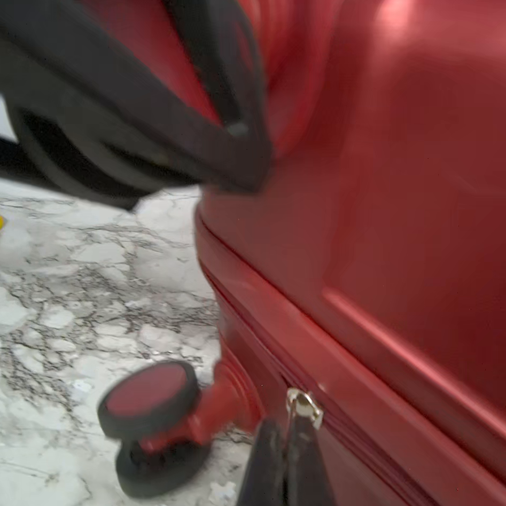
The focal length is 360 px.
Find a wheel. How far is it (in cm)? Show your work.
Pixel: (150, 474)
Edge pixels: (115, 469), (200, 469)
Span in the image = 200 - 115 = 85 px
Physical span ≈ 4.7 cm
Distance from the camera = focal length × physical span / span in the image = 360 × 4.7 / 85 = 19.9 cm
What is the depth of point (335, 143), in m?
0.10
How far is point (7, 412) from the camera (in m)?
0.24
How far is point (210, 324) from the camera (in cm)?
32.6
